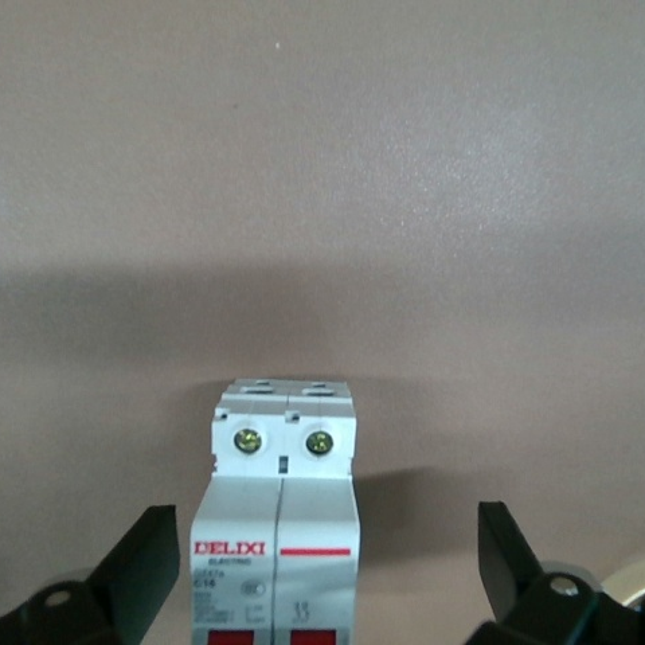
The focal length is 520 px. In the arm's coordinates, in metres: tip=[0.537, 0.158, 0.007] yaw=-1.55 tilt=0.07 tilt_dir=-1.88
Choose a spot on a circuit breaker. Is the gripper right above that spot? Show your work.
Circuit breaker: pixel (281, 516)
Where the gripper would land: (327, 513)
Gap right in the image ≈ -0.010 m
Gap up in the image ≈ 0.025 m
Image right, in the arm's axes = (cos(yaw), sin(yaw)) = (cos(-1.55), sin(-1.55)) = (0.021, -1.000)
Image up, in the arm's axes = (-sin(yaw), cos(yaw)) = (1.000, 0.021)
Move = gap right × image right + gap up × image up = -0.010 × (0.021, -1.000) + 0.025 × (1.000, 0.021) = (0.025, 0.011) m
Target = tip + move = (0.537, 0.158) + (0.025, 0.011) = (0.562, 0.169) m
Distance to move = √(0.025² + 0.011²) = 0.027 m
Lined up (within 0.02 m)? 0.027 ≥ 0.02, so no
